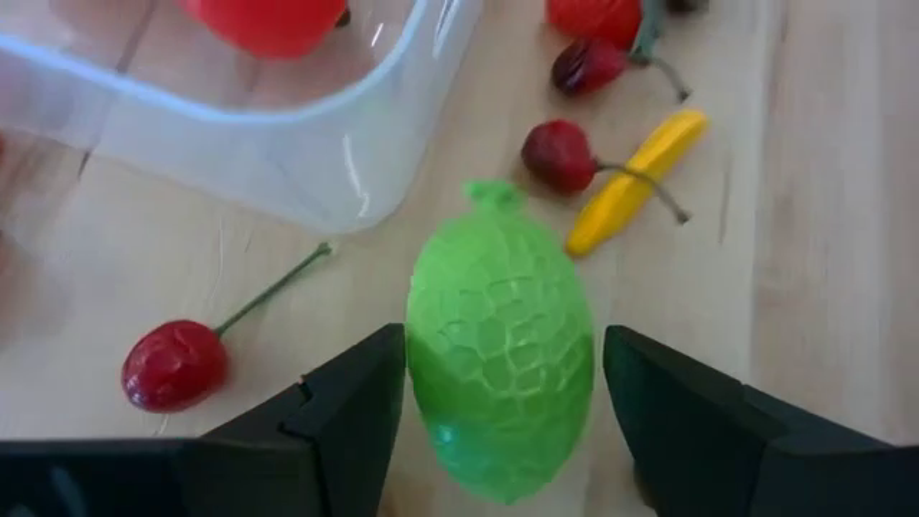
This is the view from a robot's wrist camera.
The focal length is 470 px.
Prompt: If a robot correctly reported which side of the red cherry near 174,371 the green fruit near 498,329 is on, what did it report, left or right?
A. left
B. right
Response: B

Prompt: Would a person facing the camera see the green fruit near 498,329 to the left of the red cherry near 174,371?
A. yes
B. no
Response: A

